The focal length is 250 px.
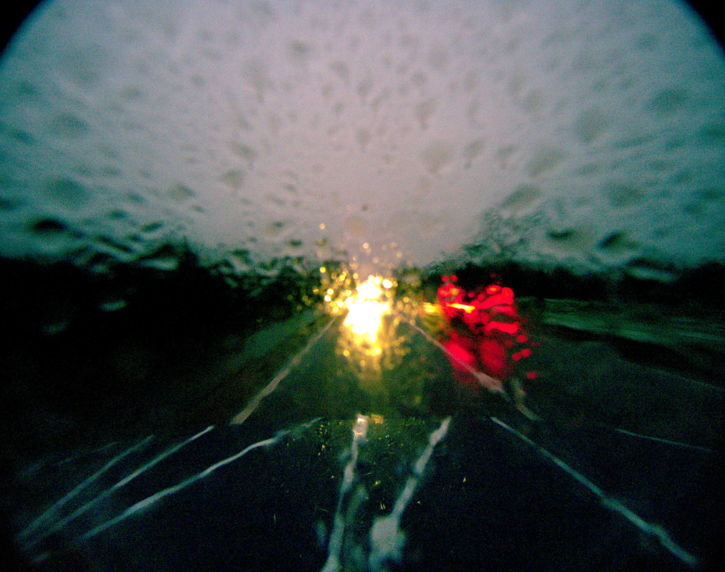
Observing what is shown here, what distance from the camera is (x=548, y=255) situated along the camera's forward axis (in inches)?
955

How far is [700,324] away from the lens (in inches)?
636

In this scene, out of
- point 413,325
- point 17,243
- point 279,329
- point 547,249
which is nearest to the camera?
point 17,243

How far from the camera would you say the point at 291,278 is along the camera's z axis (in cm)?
2371

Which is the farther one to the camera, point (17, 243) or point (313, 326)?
point (313, 326)

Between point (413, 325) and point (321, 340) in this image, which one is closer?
point (321, 340)

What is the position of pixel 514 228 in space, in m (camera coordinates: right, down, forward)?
(16.07, -6.49, 27.24)

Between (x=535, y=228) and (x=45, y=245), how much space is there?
104ft

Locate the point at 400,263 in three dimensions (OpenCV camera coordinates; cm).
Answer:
(1012, -698, 7027)

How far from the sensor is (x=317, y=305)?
84.9ft

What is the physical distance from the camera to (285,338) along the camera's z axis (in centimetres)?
963

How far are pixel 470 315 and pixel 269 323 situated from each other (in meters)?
10.7

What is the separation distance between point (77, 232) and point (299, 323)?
30.3 feet

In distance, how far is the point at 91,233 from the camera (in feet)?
20.0

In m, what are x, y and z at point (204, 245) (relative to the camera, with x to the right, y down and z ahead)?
(-46.66, -12.55, 74.57)

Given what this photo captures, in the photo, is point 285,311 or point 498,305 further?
point 285,311

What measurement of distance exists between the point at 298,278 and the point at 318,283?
897 cm

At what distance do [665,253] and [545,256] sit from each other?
29890mm

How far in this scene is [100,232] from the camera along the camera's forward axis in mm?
6535

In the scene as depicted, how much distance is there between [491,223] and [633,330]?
16429 millimetres

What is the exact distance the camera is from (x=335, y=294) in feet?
162

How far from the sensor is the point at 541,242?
2487 cm

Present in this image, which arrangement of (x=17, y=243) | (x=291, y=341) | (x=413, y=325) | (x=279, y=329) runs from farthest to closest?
(x=279, y=329), (x=413, y=325), (x=291, y=341), (x=17, y=243)
